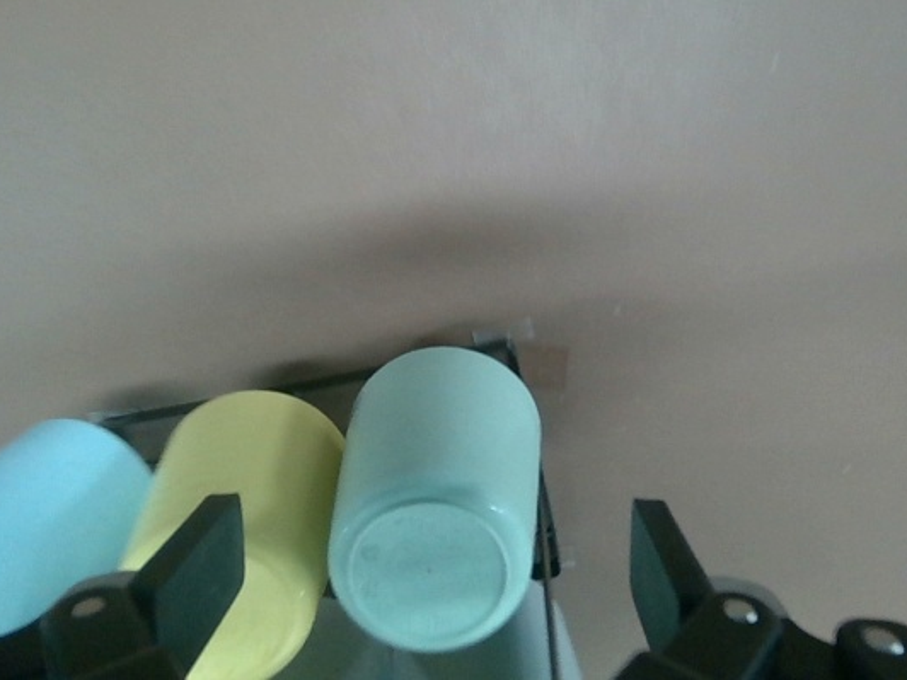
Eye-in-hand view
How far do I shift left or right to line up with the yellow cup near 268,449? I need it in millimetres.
66 mm to the left, roughly.
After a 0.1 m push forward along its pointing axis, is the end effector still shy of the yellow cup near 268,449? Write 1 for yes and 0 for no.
0
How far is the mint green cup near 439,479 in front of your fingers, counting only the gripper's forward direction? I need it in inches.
0.9 in or so.
